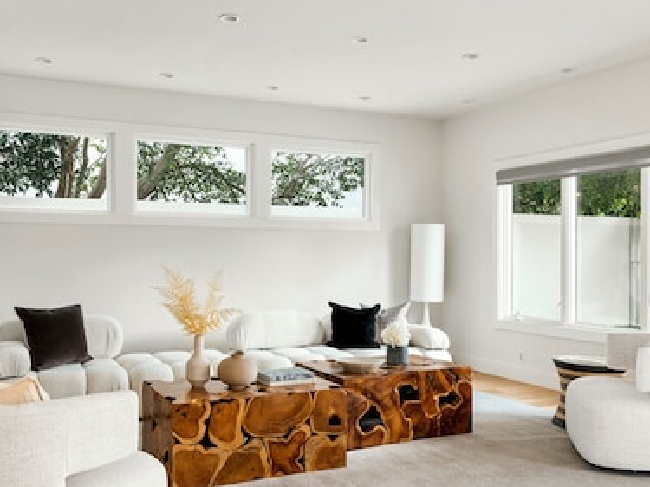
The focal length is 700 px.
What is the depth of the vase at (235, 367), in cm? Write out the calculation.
Edges: (217, 370), (258, 370)
True size ≈ 22.2 cm
Size in the image = 258 - 217 = 41 px
Distance = focal length · true size / size in the image = 700 · 22.2 / 41 = 379.0 cm
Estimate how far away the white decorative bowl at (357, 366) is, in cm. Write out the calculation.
Edges: (336, 365), (379, 365)
True size ≈ 28.6 cm
Size in the image = 379 - 336 = 43 px
Distance = focal length · true size / size in the image = 700 · 28.6 / 43 = 465.6 cm
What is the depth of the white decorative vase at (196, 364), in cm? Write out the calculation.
Edges: (197, 334), (197, 387)
True size ≈ 29.5 cm
Size in the image = 387 - 334 = 53 px
Distance = focal length · true size / size in the image = 700 · 29.5 / 53 = 389.6 cm
